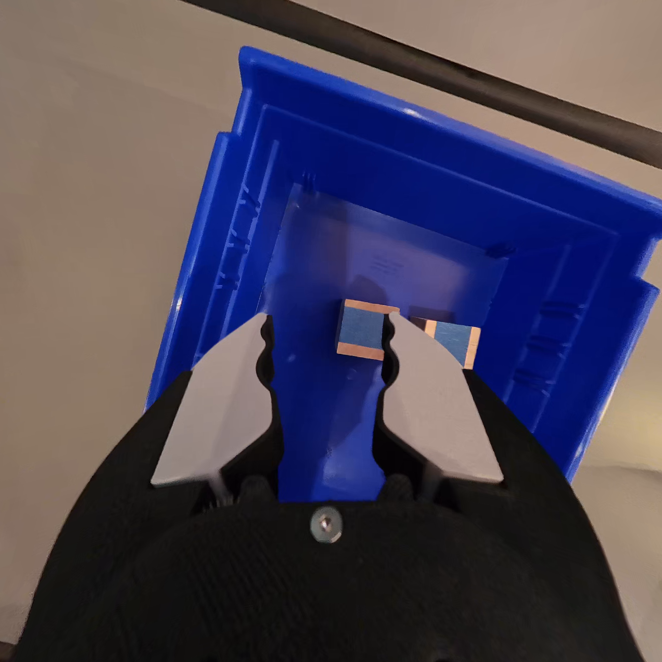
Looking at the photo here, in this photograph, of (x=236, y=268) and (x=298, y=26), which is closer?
(x=236, y=268)

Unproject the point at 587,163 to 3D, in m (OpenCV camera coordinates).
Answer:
(0.203, -0.132, 0.220)

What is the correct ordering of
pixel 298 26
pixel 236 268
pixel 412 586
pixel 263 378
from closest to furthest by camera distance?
pixel 412 586, pixel 263 378, pixel 236 268, pixel 298 26

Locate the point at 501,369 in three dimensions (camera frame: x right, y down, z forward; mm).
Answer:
(122, 27, 199)

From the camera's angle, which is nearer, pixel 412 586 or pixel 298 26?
pixel 412 586

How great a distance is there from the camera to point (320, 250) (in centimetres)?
22.1

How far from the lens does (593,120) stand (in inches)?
8.50

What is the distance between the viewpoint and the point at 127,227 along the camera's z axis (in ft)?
0.719

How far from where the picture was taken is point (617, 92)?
21.3cm

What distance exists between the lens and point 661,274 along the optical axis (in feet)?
0.761

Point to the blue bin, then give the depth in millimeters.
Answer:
(412, 143), 134 millimeters

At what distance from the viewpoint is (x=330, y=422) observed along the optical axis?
0.242 m

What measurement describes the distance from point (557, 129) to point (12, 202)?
426 millimetres

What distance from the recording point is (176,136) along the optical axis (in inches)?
8.33

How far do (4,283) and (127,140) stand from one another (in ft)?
0.495

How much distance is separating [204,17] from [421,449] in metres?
0.310

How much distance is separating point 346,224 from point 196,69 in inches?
6.21

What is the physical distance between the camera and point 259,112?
13.7cm
